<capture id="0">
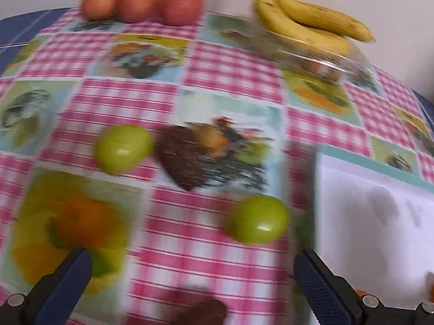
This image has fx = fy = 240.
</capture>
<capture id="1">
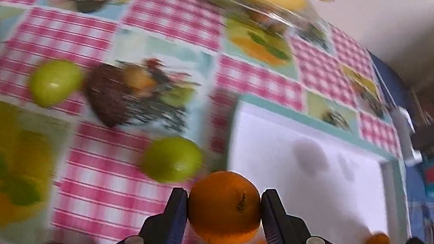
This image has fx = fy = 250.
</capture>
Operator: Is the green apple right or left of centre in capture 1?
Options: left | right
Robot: left
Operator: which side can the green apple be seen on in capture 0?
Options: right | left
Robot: left
